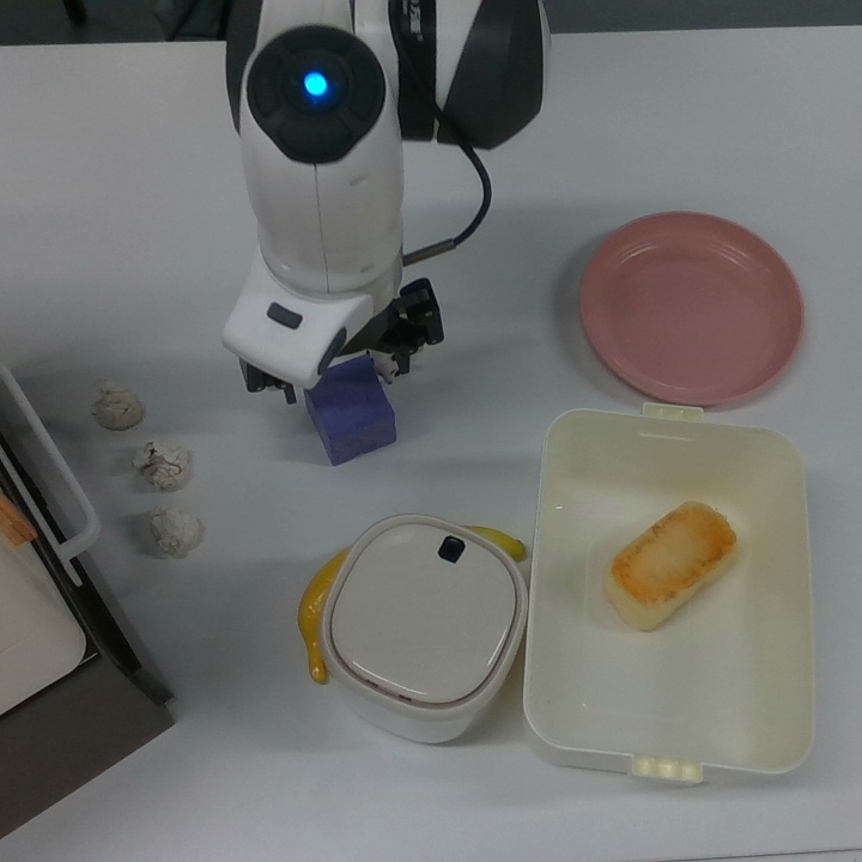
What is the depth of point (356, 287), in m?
0.635
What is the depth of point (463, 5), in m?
0.589
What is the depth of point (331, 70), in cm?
53.0
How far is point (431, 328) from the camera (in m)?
0.792
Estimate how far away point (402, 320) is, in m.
0.812
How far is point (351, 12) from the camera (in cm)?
59.2
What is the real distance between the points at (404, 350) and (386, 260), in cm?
18.2
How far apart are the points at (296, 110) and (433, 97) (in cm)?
10.6
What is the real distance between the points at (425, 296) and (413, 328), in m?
0.052
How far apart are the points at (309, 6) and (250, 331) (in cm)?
18.7
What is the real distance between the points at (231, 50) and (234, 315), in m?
0.151
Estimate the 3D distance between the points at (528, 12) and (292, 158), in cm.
17.2
